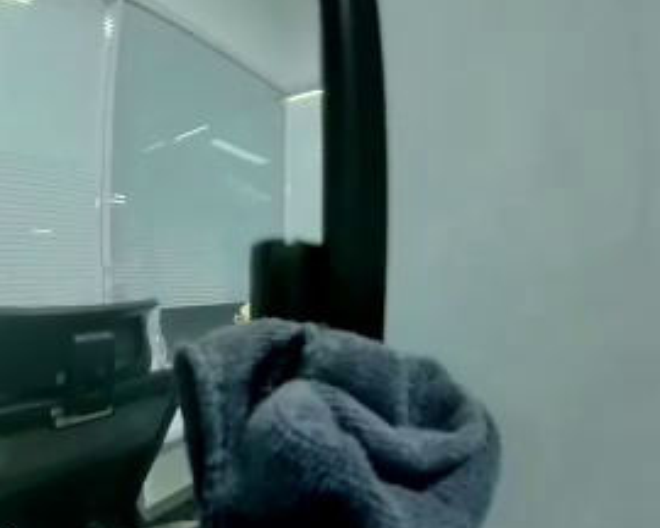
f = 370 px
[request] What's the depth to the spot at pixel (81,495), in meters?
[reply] 0.493
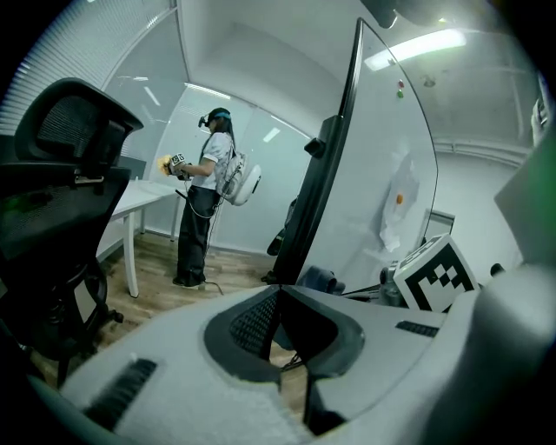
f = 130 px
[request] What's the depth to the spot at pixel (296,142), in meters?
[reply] 2.082
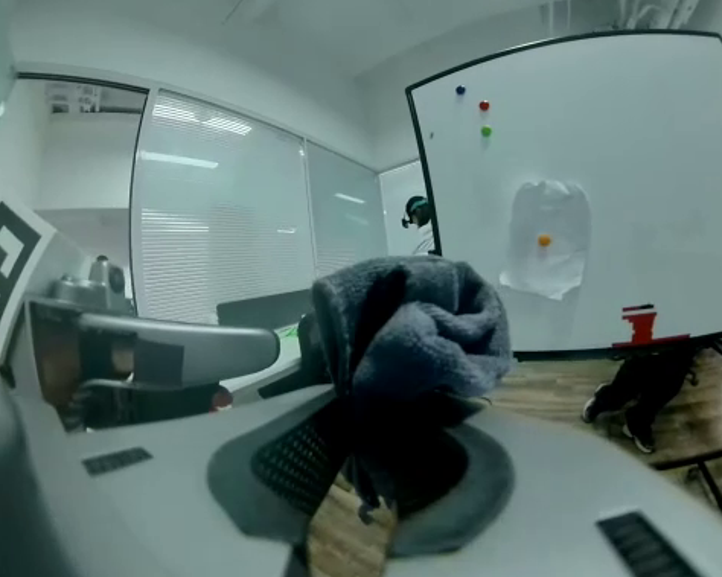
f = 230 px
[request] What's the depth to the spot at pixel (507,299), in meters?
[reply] 0.546
